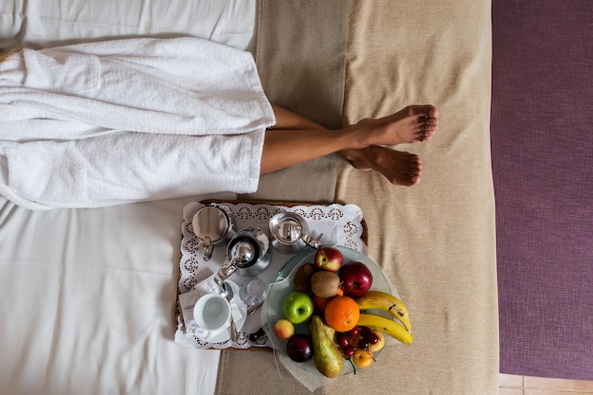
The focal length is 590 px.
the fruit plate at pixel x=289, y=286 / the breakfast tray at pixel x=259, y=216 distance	22 cm
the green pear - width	6 cm
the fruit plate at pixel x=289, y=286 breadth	32 cm
